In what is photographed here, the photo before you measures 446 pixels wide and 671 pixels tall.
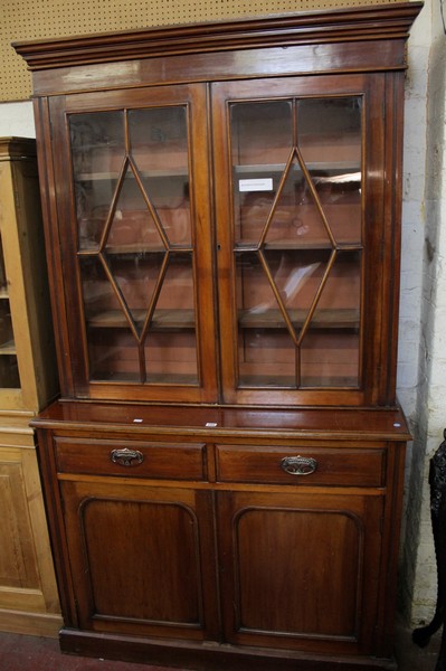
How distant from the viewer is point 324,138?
1.54 m

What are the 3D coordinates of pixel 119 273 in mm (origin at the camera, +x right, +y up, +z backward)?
(-350, 209, -1739)

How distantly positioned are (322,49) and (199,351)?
96 cm

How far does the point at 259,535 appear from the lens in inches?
65.1

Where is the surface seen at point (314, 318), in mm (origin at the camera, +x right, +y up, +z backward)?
(296, 56, -1666)

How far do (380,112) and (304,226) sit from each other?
0.38 metres

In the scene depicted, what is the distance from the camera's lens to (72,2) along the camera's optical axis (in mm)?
1938

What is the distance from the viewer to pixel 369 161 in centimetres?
151

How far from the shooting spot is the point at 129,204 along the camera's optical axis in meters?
1.67

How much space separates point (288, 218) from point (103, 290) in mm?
659

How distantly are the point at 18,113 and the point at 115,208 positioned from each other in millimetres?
763

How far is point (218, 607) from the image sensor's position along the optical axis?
172 centimetres

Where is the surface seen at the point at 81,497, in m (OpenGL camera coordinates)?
(-0.47, -0.54, -1.73)

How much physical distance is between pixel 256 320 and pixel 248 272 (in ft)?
0.53

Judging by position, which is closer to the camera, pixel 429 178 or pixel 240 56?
pixel 240 56

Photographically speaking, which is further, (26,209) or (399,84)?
(26,209)

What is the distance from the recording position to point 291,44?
57.6 inches

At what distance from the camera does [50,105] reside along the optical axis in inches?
63.2

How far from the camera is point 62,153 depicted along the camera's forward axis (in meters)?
1.63

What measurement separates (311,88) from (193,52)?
358mm
